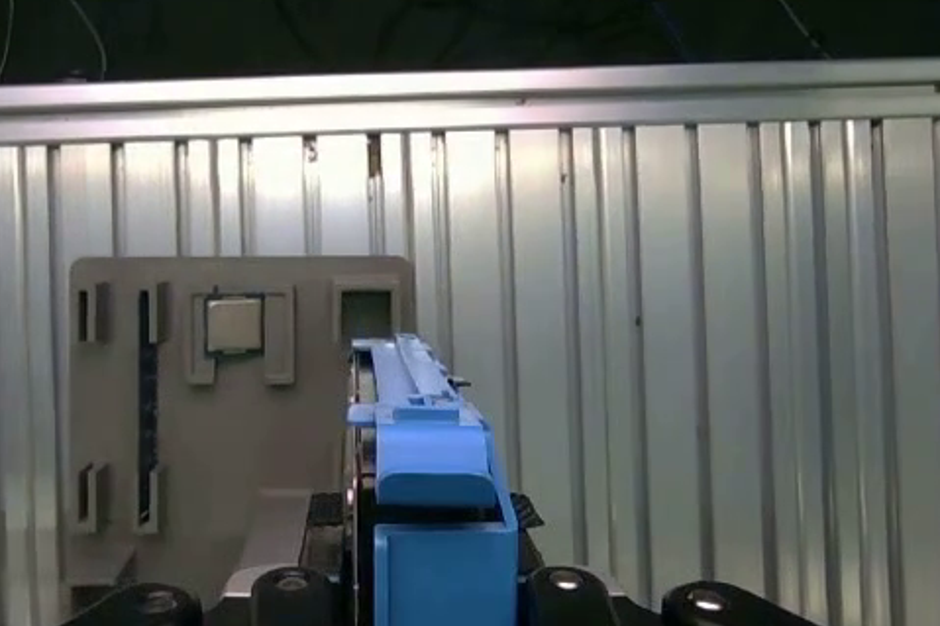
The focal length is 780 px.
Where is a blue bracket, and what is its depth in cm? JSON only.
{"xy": [444, 575], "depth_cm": 11.5}
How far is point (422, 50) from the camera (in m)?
1.335
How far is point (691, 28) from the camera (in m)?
1.344
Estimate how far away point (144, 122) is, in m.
0.486
